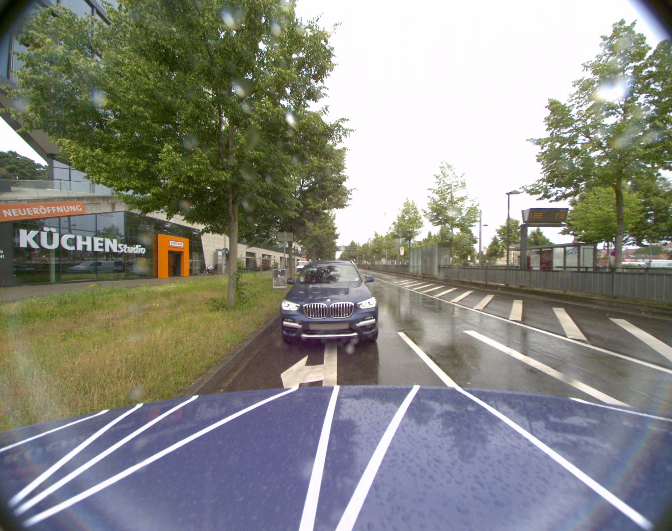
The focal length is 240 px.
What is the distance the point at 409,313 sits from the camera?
7.86 meters

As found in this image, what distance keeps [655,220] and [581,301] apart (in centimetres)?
2935

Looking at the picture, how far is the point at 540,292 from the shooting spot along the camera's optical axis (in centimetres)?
948

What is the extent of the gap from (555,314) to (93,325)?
41.3ft

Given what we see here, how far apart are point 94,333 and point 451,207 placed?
58.4ft

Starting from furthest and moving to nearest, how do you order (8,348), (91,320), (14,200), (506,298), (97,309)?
(14,200) > (506,298) > (97,309) > (91,320) > (8,348)

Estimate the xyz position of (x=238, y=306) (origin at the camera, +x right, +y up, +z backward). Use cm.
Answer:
(-289, -112, -691)

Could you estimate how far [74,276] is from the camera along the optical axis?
71.5 ft

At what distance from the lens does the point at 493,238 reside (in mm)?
46699

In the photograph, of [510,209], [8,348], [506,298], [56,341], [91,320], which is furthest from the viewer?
[510,209]

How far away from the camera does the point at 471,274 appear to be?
553 inches

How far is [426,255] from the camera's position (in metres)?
20.9

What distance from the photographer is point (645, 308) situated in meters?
6.27

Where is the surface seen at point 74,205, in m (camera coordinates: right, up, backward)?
(-16.43, 3.89, -14.74)

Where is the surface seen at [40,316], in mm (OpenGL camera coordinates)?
(-7102, -1168, -5643)

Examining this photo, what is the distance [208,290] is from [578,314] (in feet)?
47.3

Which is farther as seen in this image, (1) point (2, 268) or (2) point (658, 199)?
(2) point (658, 199)

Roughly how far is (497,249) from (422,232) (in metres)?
29.2

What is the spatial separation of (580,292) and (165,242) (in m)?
27.9

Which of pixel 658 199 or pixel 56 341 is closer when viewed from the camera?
pixel 56 341

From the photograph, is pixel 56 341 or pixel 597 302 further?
pixel 597 302

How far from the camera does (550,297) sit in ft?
28.5

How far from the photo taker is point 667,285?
19.0 ft
